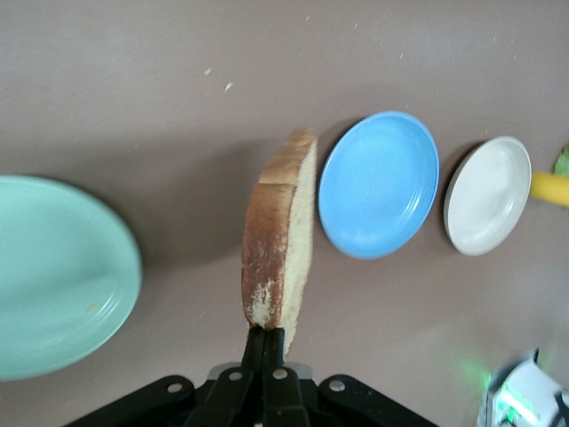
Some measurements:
<question>Seen from the camera, which is farther off, the point at (181, 213) or the point at (359, 235)? Format: JSON</question>
<answer>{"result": "point at (359, 235)"}</answer>
<question>The point at (508, 129) or the point at (263, 350), farther from camera? Format: JSON</question>
<answer>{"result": "point at (508, 129)"}</answer>
<question>The point at (174, 273) from the point at (359, 235), distance in metres? A rough figure will do. Format: JSON</question>
<answer>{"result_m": 0.25}</answer>
